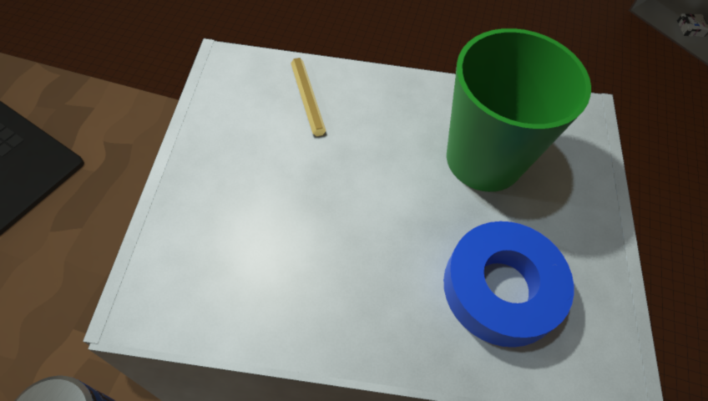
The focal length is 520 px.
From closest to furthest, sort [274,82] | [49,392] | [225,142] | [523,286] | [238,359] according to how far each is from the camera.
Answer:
[238,359]
[523,286]
[225,142]
[274,82]
[49,392]

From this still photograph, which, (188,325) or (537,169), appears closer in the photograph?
(188,325)

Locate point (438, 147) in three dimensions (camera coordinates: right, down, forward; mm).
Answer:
(59, -37, 362)

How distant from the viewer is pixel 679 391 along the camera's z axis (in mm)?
1238

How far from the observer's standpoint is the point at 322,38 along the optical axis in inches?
69.77

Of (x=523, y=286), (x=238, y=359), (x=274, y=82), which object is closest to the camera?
(x=238, y=359)

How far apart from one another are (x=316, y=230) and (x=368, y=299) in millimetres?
54

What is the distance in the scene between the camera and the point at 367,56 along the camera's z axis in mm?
1740

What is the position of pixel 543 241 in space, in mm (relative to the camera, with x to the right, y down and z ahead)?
(111, 24, 307)

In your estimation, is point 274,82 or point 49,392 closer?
point 274,82

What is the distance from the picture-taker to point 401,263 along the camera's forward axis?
0.316 meters

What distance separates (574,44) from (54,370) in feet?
5.970

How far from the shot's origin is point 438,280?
31.1cm

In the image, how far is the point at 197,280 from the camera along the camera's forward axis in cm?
30.3

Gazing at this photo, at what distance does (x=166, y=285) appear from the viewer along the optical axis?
300 millimetres

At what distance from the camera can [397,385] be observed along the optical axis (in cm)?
27.9

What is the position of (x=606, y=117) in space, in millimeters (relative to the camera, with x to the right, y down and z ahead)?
(185, -61, 384)

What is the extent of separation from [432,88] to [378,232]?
0.424 ft

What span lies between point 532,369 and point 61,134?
2.298 ft

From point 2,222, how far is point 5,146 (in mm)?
119

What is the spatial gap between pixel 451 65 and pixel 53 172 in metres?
1.339

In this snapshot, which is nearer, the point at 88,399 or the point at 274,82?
the point at 274,82

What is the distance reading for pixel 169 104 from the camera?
2.534 ft
